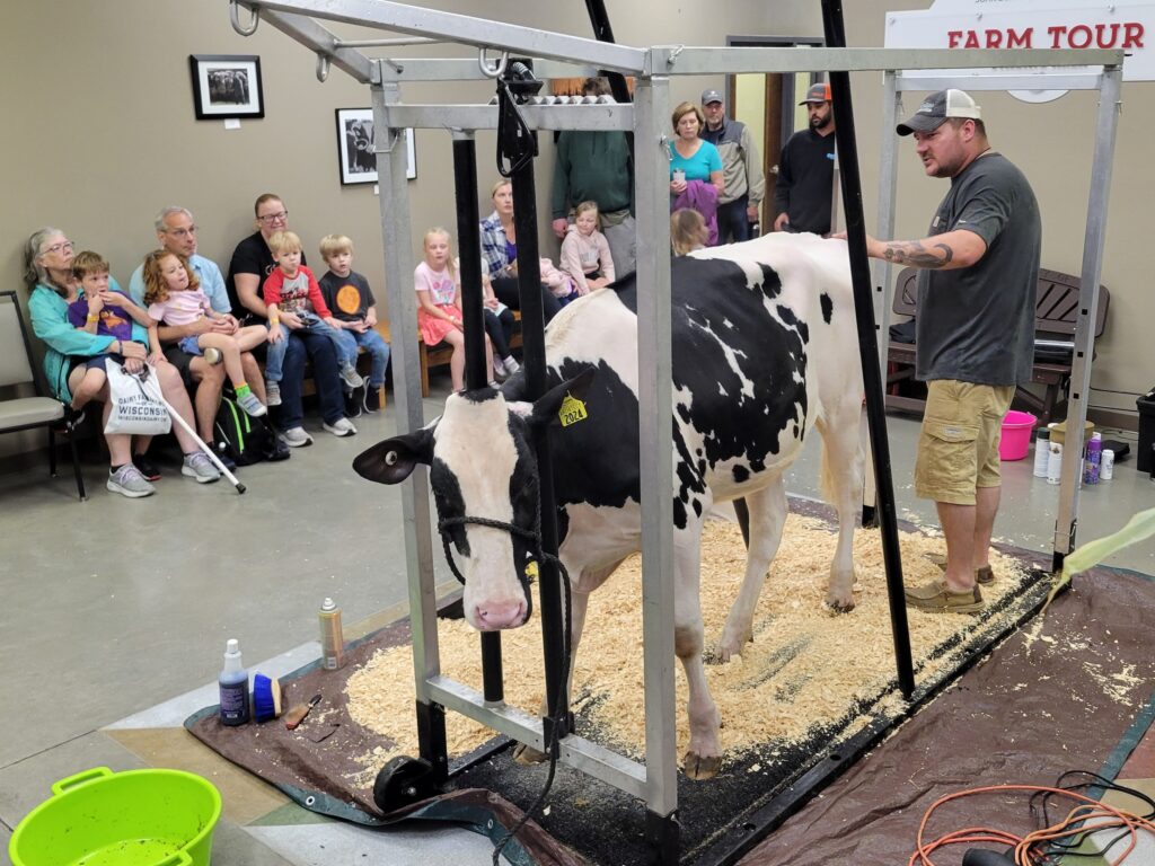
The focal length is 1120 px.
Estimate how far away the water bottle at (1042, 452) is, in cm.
598.8
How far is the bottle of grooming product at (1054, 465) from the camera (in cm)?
594.9
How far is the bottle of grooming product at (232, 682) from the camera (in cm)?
369.1
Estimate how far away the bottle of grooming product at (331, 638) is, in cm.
405.5
